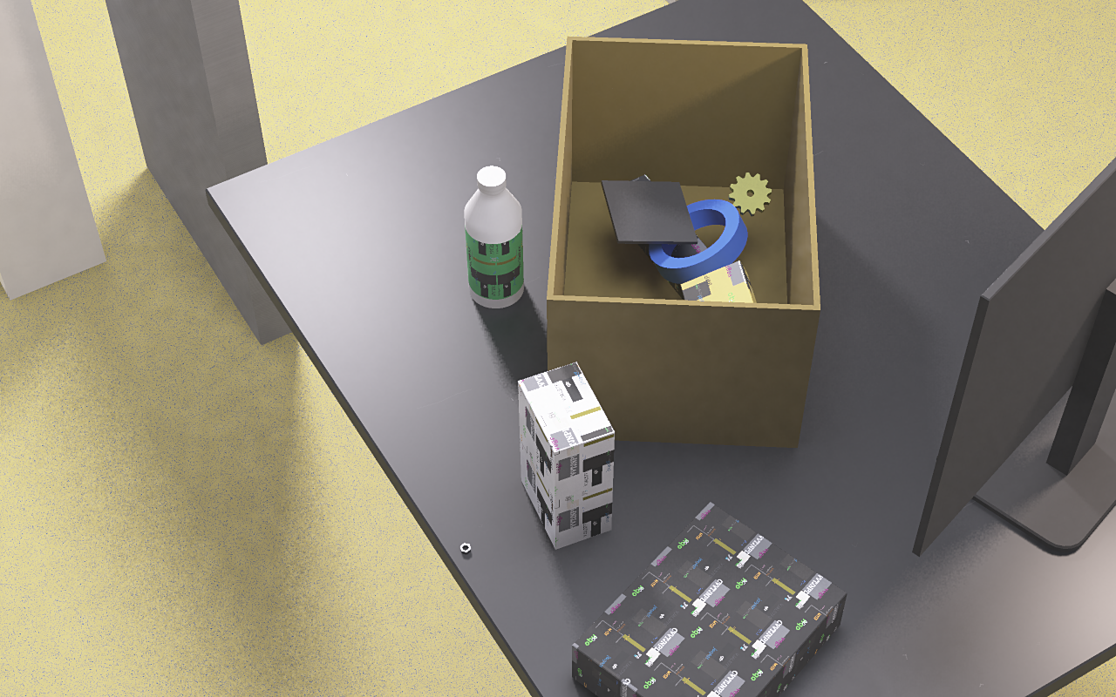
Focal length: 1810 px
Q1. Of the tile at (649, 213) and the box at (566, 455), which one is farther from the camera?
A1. tile

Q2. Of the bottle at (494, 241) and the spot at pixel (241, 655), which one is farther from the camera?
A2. spot at pixel (241, 655)

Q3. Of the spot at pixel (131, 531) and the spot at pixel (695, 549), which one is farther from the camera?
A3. spot at pixel (131, 531)

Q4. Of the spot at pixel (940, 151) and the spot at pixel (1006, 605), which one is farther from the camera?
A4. spot at pixel (940, 151)

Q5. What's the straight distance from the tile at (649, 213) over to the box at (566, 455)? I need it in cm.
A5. 39

